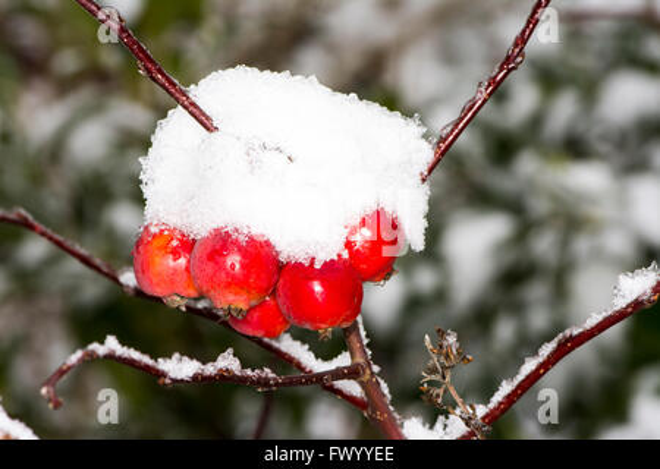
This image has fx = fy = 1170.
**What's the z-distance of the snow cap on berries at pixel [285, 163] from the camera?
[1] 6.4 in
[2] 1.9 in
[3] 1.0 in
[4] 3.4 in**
[1]

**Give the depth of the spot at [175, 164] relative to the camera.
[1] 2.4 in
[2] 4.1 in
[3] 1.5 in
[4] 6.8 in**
[4]

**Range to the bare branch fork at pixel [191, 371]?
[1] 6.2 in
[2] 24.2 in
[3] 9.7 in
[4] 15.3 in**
[1]

